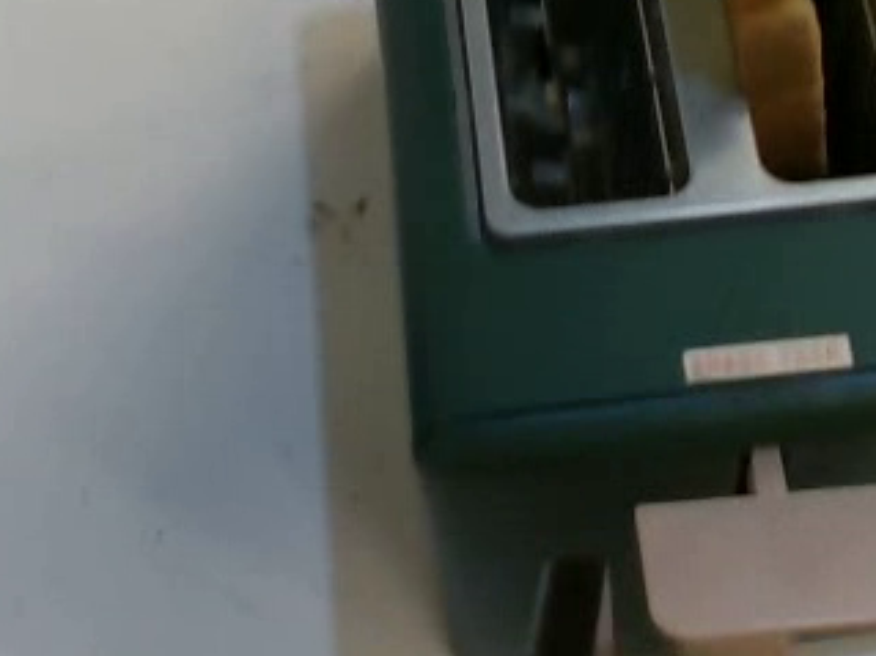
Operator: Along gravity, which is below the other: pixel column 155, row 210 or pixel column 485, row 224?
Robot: Pixel column 155, row 210 is lower.
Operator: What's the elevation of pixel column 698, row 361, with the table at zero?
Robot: It's 16 centimeters up.
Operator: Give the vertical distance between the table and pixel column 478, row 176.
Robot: Its height is 16 centimeters.
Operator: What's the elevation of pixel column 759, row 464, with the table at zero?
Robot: It's 15 centimeters up.
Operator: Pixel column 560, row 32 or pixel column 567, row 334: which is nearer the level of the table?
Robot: It's pixel column 560, row 32.
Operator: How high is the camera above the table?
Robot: It's 43 centimeters up.
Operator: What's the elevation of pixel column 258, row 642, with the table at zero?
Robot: Its height is 0 centimeters.
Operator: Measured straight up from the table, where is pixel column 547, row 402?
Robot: It's 16 centimeters up.
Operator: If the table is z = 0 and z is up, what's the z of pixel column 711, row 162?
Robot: It's 16 centimeters up.
